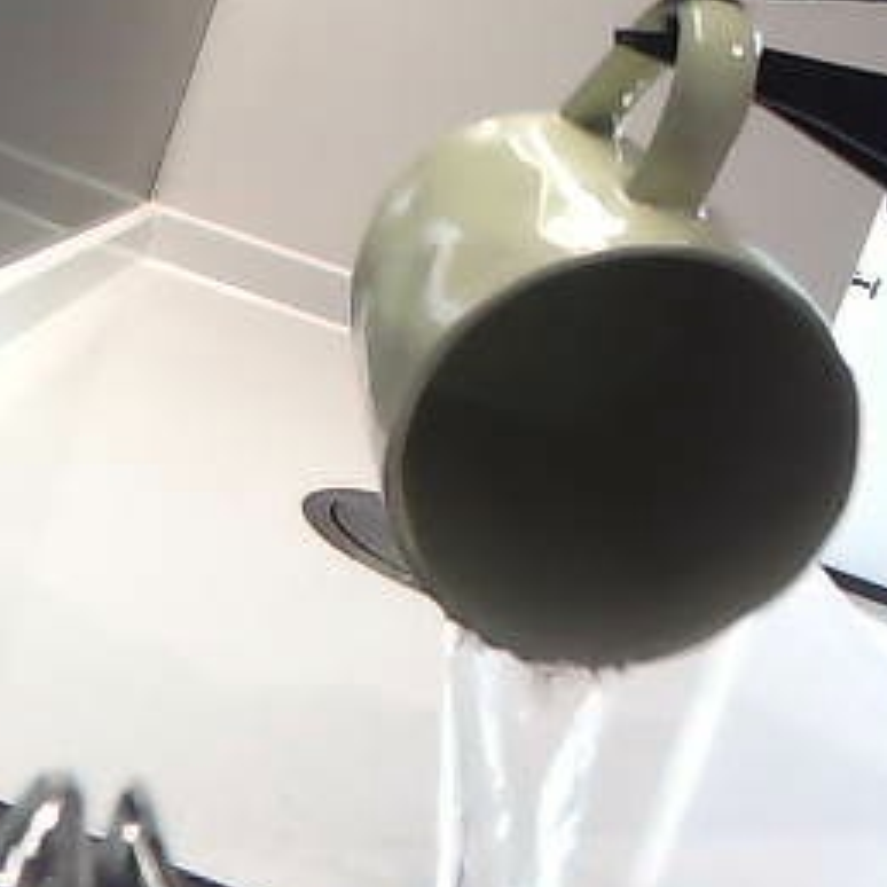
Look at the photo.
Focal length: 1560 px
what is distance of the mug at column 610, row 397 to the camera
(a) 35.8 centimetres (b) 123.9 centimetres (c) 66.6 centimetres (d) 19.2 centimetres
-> (a)
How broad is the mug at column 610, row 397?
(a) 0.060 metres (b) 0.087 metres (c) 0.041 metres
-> (b)
